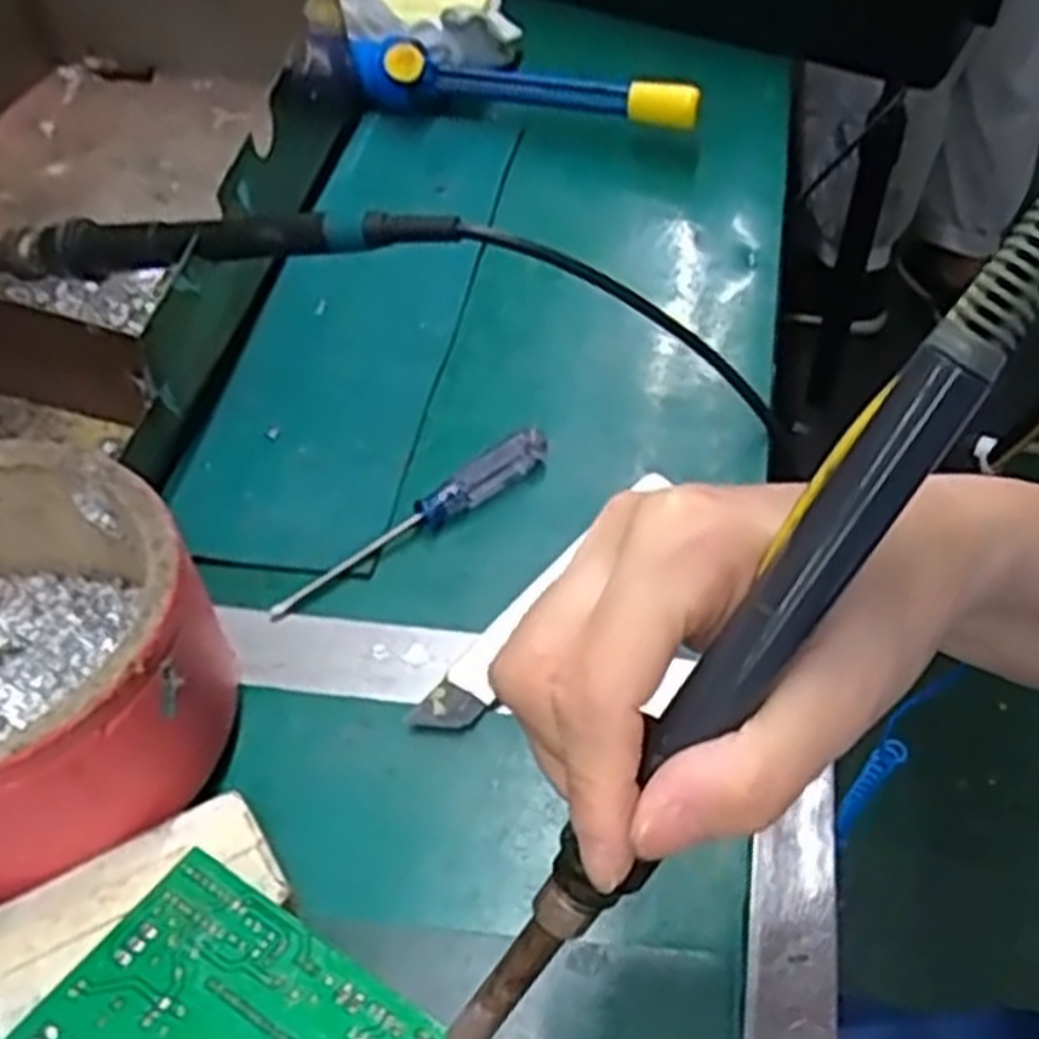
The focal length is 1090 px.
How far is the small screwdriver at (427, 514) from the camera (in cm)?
38.8
